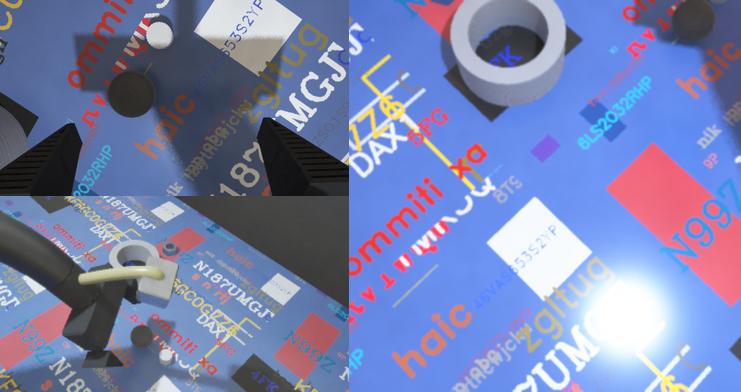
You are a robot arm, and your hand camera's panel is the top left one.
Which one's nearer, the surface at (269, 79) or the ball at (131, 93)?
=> the ball at (131, 93)
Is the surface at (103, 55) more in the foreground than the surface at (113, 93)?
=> no
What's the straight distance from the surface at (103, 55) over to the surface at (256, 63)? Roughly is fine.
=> 15 cm
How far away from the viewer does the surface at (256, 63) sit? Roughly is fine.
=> 23 cm
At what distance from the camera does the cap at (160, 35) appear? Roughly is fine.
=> 21 cm
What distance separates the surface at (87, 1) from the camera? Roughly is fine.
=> 23 cm
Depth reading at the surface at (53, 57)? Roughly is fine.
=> 24 cm
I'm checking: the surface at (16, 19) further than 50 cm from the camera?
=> no
